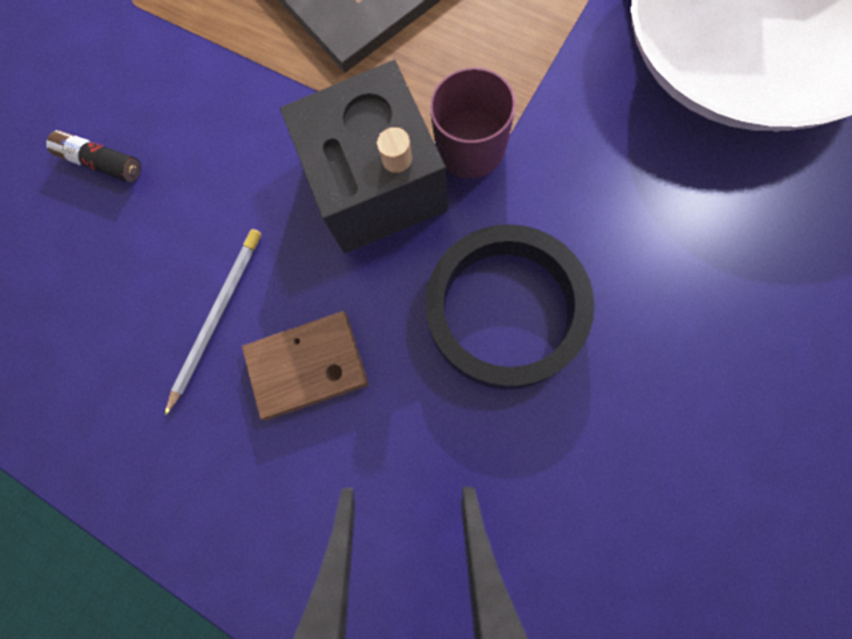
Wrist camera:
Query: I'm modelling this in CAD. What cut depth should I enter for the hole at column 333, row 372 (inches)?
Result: 0.4 inches.
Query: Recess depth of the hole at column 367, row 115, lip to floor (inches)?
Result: 0.2 inches.
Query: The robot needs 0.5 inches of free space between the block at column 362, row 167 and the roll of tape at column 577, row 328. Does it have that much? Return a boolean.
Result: True
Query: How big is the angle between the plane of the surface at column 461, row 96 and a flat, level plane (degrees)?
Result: 88°.
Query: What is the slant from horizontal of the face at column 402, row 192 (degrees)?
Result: 89°.
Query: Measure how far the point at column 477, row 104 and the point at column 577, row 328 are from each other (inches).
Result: 6.4 inches.
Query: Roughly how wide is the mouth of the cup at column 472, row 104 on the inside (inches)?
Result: 1.9 inches.
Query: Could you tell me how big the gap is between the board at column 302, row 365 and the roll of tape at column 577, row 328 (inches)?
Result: 1.8 inches.
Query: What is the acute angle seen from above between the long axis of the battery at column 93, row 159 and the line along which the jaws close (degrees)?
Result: 23°.
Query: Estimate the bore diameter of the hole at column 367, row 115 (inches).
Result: 1.1 inches.
